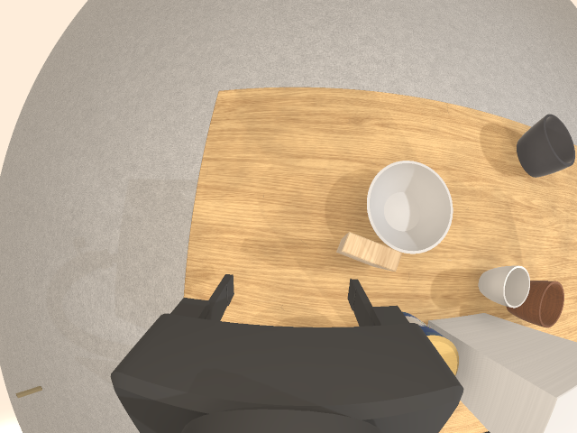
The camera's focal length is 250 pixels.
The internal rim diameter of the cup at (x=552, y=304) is 5.4 centimeters.
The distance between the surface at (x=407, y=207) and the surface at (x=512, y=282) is 18.4 centimeters.
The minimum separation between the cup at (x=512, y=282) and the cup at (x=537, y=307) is 1.6 centimeters.
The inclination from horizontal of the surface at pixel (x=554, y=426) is 0°.
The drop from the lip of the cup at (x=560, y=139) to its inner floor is 7.7 centimeters.
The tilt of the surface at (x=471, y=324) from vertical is 0°.
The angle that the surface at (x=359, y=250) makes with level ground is 0°.
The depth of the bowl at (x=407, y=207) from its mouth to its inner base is 3.8 centimeters.
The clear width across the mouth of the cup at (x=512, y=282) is 4.5 centimeters.
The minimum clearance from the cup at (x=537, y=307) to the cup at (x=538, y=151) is 16.2 centimeters.
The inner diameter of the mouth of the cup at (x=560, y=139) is 7.4 centimeters.
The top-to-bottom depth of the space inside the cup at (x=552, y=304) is 7.6 centimeters.
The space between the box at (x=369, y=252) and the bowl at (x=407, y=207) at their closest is 0.8 centimeters.
